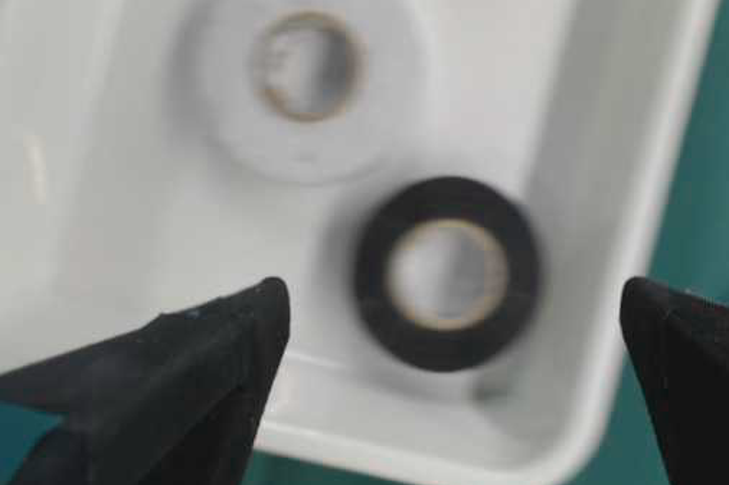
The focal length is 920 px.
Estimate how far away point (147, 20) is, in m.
0.321
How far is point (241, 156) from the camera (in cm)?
30.5
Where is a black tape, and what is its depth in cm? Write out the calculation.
Position in the image: (443, 197)
Edge pixels: (447, 177), (447, 370)
Size in pixels = 370 - 177 = 193 px
Actual size ~ 6.4 cm
Distance from the camera = focal length * actual size / size in pixels = 920 * 6.4 / 193 = 30.5 cm
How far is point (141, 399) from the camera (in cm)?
10.3
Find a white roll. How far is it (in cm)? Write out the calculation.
Position in the image: (309, 65)
Edge pixels: (202, 92), (419, 44)
Size in pixels = sqrt((419 - 202)**2 + (92 - 44)**2) = 222 px
Actual size ~ 7.3 cm
Distance from the camera = focal length * actual size / size in pixels = 920 * 7.3 / 222 = 30.3 cm
